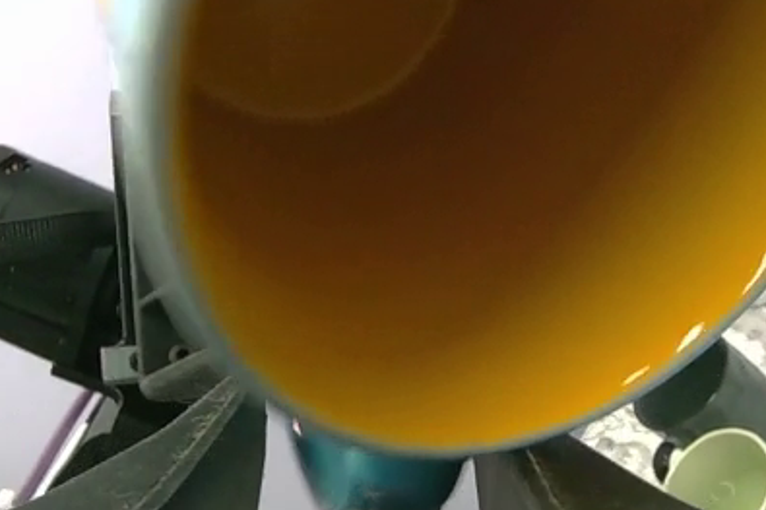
**Is the handle at [371, 478] inside 0.01 meters of the manipulator's finger tips? Reply YES or NO.**
NO.

